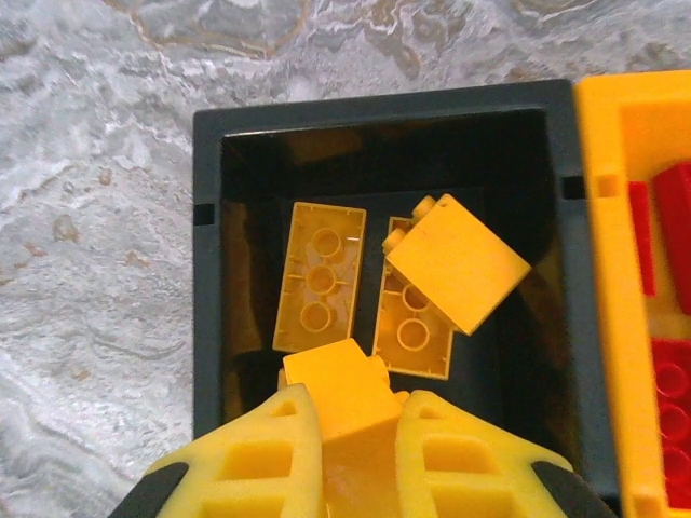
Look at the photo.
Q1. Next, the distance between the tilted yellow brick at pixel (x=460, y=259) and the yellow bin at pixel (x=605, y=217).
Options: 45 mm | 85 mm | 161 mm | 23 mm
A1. 45 mm

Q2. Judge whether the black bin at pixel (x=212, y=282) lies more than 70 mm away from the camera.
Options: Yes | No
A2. Yes

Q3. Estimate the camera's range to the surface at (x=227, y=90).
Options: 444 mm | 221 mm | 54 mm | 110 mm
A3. 221 mm

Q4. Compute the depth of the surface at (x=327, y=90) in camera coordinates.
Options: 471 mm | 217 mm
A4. 217 mm

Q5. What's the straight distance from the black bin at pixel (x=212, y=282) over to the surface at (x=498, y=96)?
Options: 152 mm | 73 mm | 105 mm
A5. 105 mm

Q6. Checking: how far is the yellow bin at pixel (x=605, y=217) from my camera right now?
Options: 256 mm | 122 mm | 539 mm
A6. 122 mm

